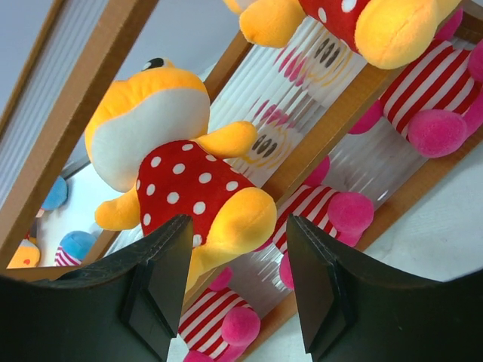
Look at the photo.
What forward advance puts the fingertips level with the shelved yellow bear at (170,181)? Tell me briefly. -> Still 1.7 inches.
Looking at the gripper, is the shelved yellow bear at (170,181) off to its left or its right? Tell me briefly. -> Left, that's it.
